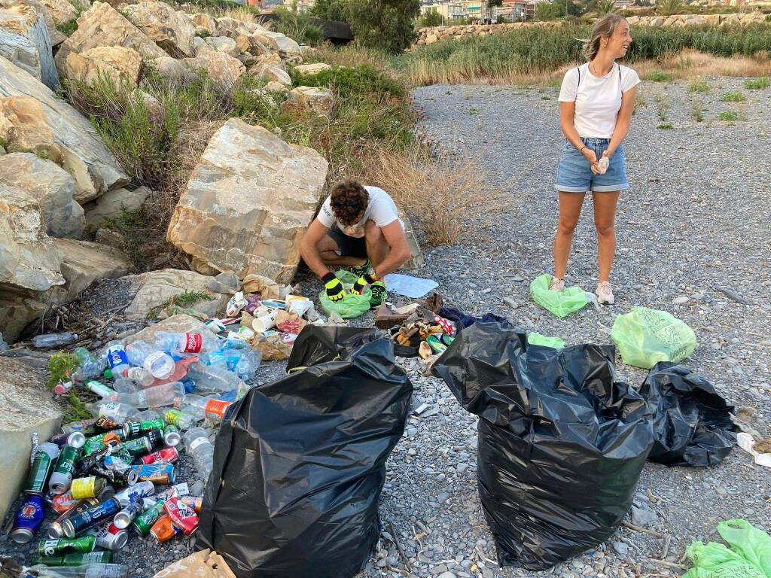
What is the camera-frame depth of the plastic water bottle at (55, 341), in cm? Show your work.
Edges: (32, 343), (78, 338)
True size parallel to the image plane ≈ 28.1 cm
Size in the image = √((78 − 32)² + (343 − 338)²) = 46 px
Focal length ≈ 580 px
Depth = focal length × true size ÷ size in the image = 580 × 28.1 ÷ 46 = 354.3 cm
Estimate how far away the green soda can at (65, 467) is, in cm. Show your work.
Edges: (73, 447), (54, 495)
True size parallel to the image plane ≈ 21.3 cm
Size in the image = √((73 − 54)² + (495 − 447)²) = 52 px
Depth = focal length × true size ÷ size in the image = 580 × 21.3 ÷ 52 = 237.6 cm
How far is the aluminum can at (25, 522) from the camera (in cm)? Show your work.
Edges: (40, 495), (16, 543)
True size parallel to the image plane ≈ 20.6 cm
Size in the image = √((40 − 16)² + (543 − 495)²) = 54 px
Depth = focal length × true size ÷ size in the image = 580 × 20.6 ÷ 54 = 221.3 cm
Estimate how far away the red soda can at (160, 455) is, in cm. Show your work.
Edges: (141, 458), (178, 456)
True size parallel to the image plane ≈ 16.9 cm
Size in the image = √((178 − 141)² + (458 − 456)²) = 37 px
Depth = focal length × true size ÷ size in the image = 580 × 16.9 ÷ 37 = 264.9 cm
